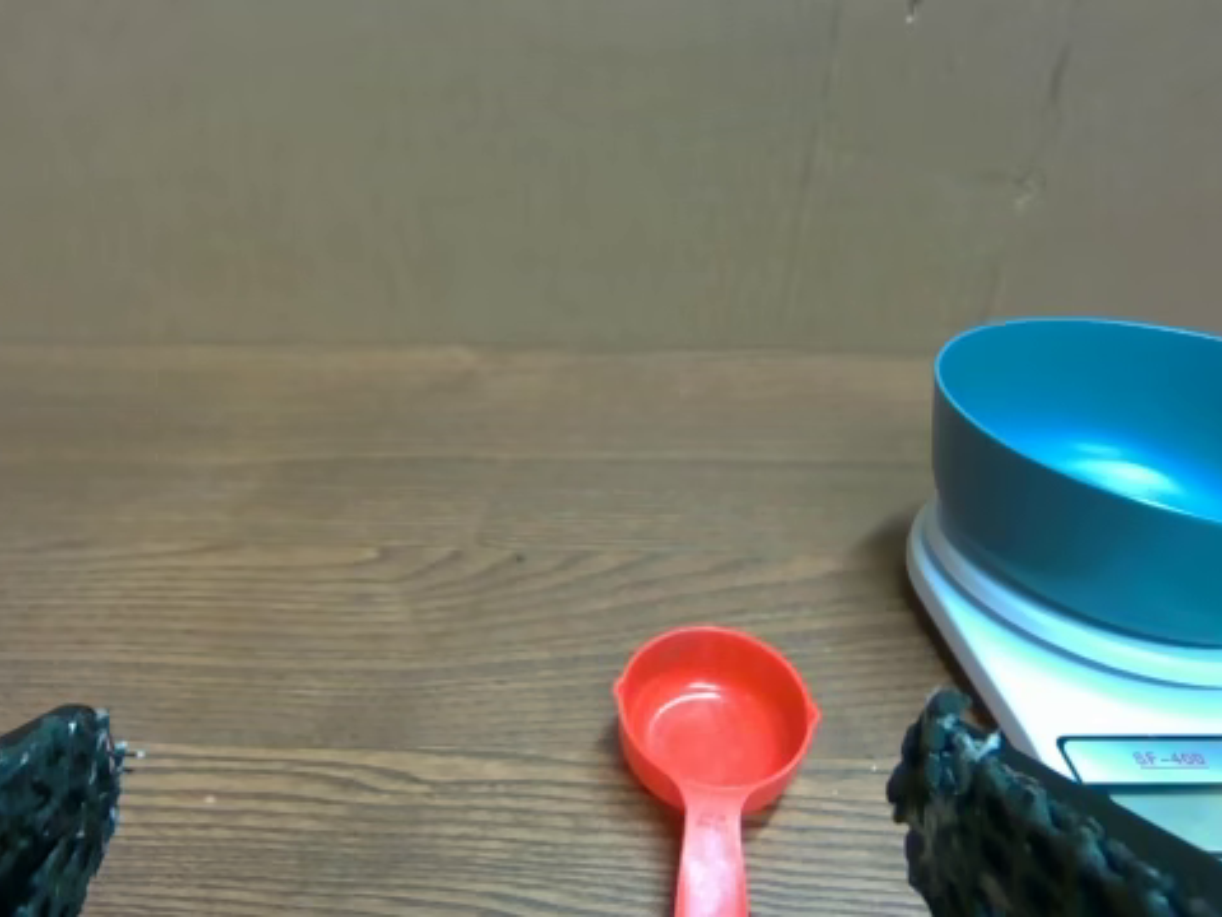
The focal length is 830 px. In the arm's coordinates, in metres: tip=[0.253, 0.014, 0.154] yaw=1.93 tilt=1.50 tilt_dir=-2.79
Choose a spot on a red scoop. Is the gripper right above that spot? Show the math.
Red scoop: pixel (716, 711)
Spot straight below the gripper: below the picture
Offset right in the picture ≈ 0.074 m
Offset up in the picture ≈ 0.148 m
Picture right, in the arm's axes = (cos(yaw), sin(yaw)) = (cos(1.93), sin(1.93)) = (-0.352, 0.936)
Picture up, in the arm's axes = (-sin(yaw), cos(yaw)) = (-0.936, -0.352)
Move = offset right × picture right + offset up × picture up = 0.074 × (-0.352, 0.936) + 0.148 × (-0.936, -0.352) = (-0.165, 0.017) m
Target = tip + move = (0.253, 0.014) + (-0.165, 0.017) = (0.088, 0.031) m
Distance to move = √((-0.165)² + 0.017²) = 0.166 m
Lined up (within 0.02 m)? 0.166 ≥ 0.02, so no
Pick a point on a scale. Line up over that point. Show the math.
Scale: pixel (1187, 727)
Spot straight below the gripper: below the picture
Offset right in the picture ≈ 0.227 m
Offset up in the picture ≈ 0.129 m
Picture right, in the arm's axes = (cos(yaw), sin(yaw)) = (cos(1.93), sin(1.93)) = (-0.352, 0.936)
Picture up, in the arm's axes = (-sin(yaw), cos(yaw)) = (-0.936, -0.352)
Move = offset right × picture right + offset up × picture up = 0.227 × (-0.352, 0.936) + 0.129 × (-0.936, -0.352) = (-0.201, 0.167) m
Target = tip + move = (0.253, 0.014) + (-0.201, 0.167) = (0.052, 0.181) m
Distance to move = √((-0.201)² + 0.167²) = 0.261 m
Already lined up (within 0.02 m)? 0.261 ≥ 0.02, so no
